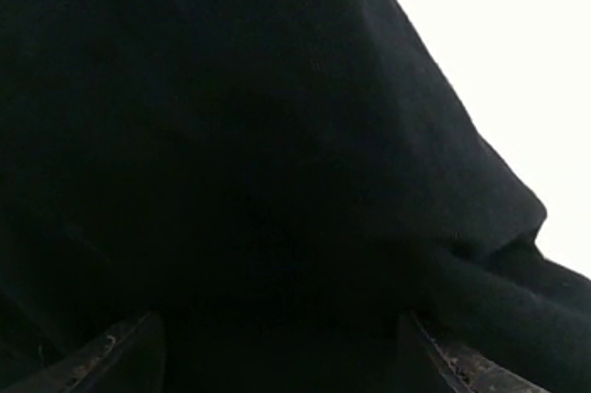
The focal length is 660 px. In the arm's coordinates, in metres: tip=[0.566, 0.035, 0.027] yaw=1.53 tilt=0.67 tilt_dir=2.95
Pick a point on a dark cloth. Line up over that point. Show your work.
Dark cloth: at (93, 78)
Spot straight below the gripper: (278, 320)
Error right in the image ≈ -0.036 m
Error up in the image ≈ 0.054 m
Image right, in the arm's axes = (cos(yaw), sin(yaw)) = (cos(1.53), sin(1.53)) = (0.041, 0.999)
Image up, in the arm's axes = (-sin(yaw), cos(yaw)) = (-0.999, 0.041)
Move = error right * image right + error up * image up = -0.036 * (0.041, 0.999) + 0.054 * (-0.999, 0.041) = (-0.055, -0.034) m
New position = tip + move = (0.566, 0.035) + (-0.055, -0.034) = (0.511, 0.001) m
Length of the move = sqrt((-0.055)^2 + (-0.034)^2) = 0.065 m
Already lined up (within 0.02 m)? 0.065 >= 0.02, so no
